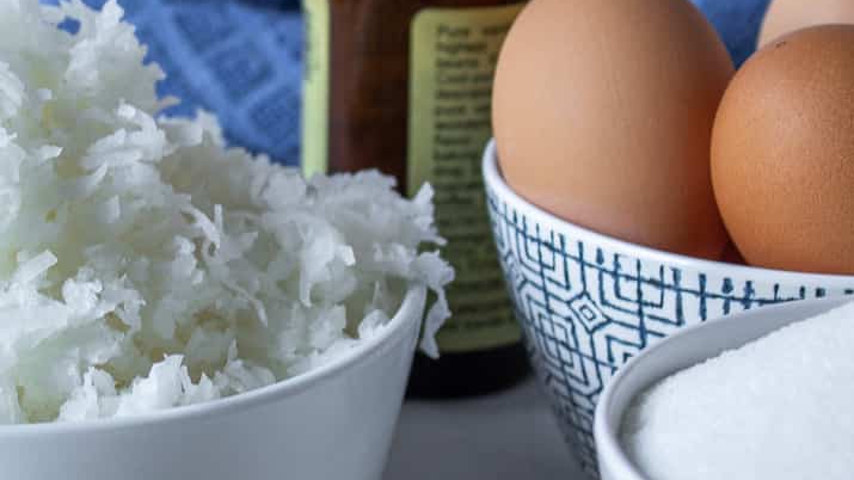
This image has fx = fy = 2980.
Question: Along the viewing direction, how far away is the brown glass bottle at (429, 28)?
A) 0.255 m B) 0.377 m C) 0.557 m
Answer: C

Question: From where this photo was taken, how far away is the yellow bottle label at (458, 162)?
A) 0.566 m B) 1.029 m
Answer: A

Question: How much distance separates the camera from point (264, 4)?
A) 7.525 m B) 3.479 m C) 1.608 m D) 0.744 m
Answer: D

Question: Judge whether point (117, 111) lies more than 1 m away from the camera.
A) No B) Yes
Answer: A

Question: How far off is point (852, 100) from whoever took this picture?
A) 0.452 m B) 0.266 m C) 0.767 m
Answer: A

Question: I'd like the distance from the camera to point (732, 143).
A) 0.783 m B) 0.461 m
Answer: B

